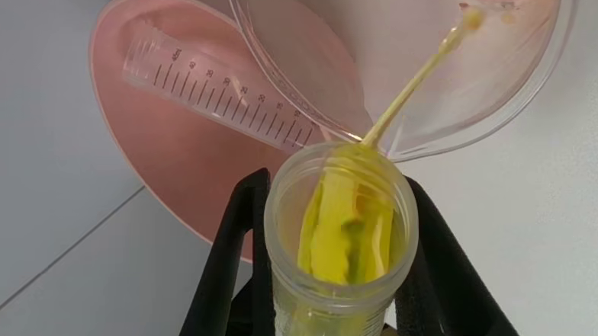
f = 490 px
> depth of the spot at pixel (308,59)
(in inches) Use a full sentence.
Seen from the camera, the spot at pixel (308,59) lies at a depth of 7.5 inches.
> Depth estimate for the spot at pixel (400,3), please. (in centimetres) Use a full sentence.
The depth of the spot at pixel (400,3) is 22.5 centimetres.
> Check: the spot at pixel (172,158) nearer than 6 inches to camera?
No
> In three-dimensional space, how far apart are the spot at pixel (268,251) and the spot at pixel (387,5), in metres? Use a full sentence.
Between the spot at pixel (268,251) and the spot at pixel (387,5), the distance is 0.165 metres.
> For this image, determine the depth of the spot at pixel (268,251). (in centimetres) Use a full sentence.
Seen from the camera, the spot at pixel (268,251) lies at a depth of 9.8 centimetres.
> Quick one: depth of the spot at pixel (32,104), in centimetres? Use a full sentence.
The estimated depth of the spot at pixel (32,104) from the camera is 30.3 centimetres.
